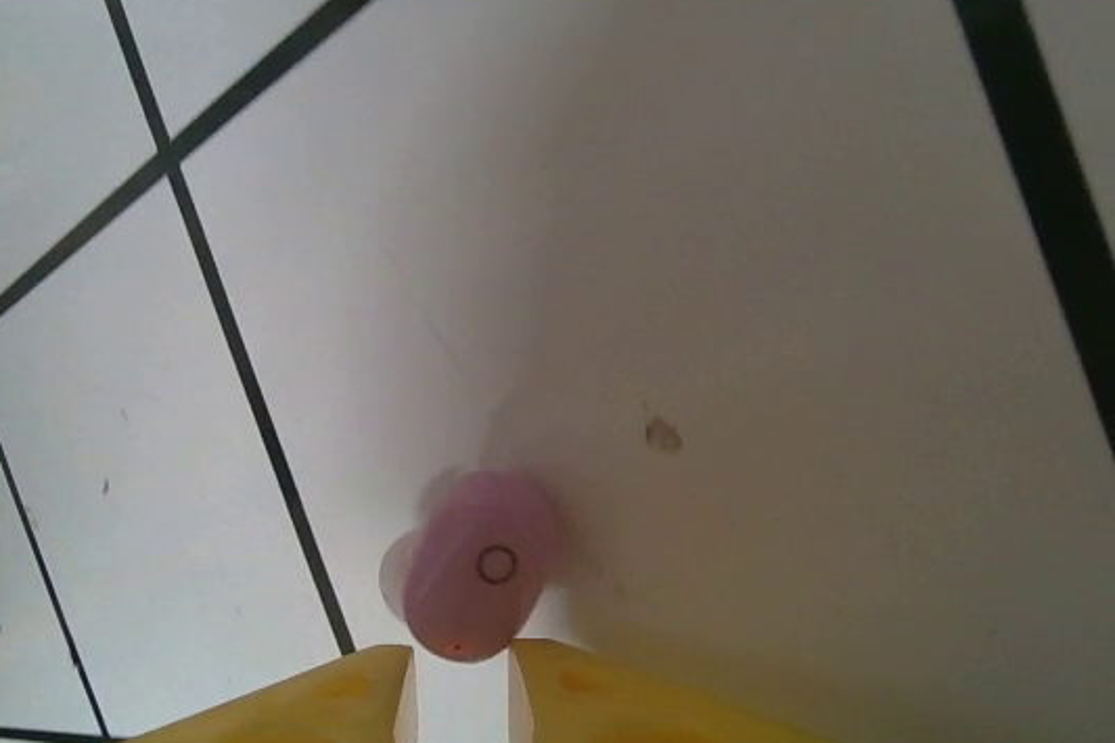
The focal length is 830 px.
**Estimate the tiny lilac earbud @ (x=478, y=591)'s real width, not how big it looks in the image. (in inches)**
Approx. 0.6 inches.

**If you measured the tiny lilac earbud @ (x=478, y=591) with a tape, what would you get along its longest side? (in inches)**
Approx. 0.9 inches.

